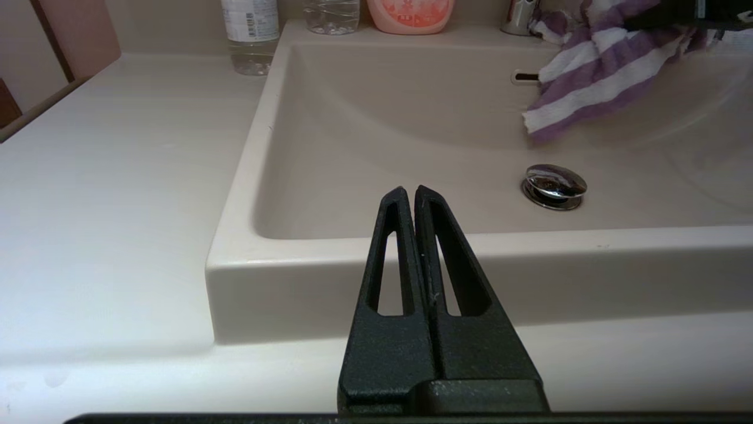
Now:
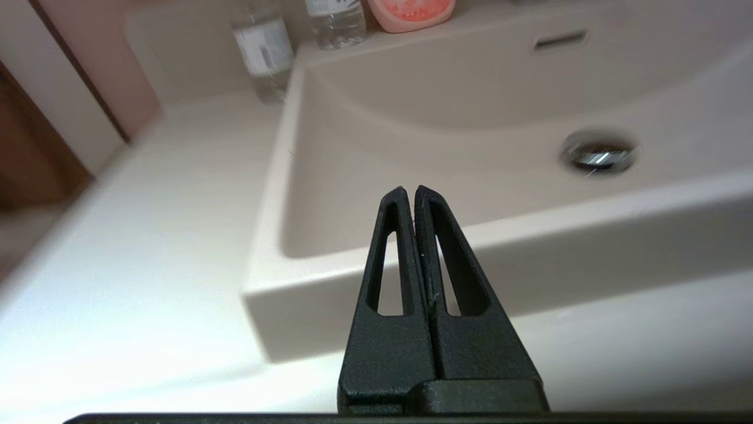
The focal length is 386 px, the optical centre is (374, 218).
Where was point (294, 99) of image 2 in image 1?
[277, 74]
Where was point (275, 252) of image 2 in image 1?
[248, 229]
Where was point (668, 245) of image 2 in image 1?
[620, 283]
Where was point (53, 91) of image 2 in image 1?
out of view
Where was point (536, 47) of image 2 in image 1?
[516, 78]
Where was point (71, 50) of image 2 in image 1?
out of view
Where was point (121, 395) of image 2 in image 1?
[37, 360]
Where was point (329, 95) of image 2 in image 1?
[311, 79]
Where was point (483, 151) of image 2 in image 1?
[451, 165]
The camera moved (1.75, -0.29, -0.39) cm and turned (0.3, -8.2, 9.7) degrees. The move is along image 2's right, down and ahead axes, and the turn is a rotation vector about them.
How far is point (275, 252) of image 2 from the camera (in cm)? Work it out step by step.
In image 1: (248, 229)
Lens distortion: small
With the camera's turn undone = (248, 229) rotated by (-0.3, 8.2, -9.7) degrees = (310, 246)
Shift in x = 310 - 275 = 35 px
Pixels from centre = 310 - 374 = -64 px
Depth = (focal length × move right - pixels from centre × move ahead) / shift = (386 × 1.75 - (-64) × (-0.39)) / 35 = (675.5 - 24.96) / 35 = 650.54 / 35 = 18.6 cm
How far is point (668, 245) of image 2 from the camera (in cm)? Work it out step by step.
In image 1: (620, 283)
Lens distortion: small
With the camera's turn undone = (620, 283) rotated by (-0.3, 8.2, -9.7) degrees = (715, 240)
Shift in x = 715 - 668 = 47 px
Pixels from centre = 715 - 374 = 341 px
Depth = (focal length × move right - pixels from centre × move ahead) / shift = (386 × 1.75 - 341 × (-0.39)) / 47 = (675.5 - (-132.99)) / 47 = 808.49 / 47 = 17.2 cm
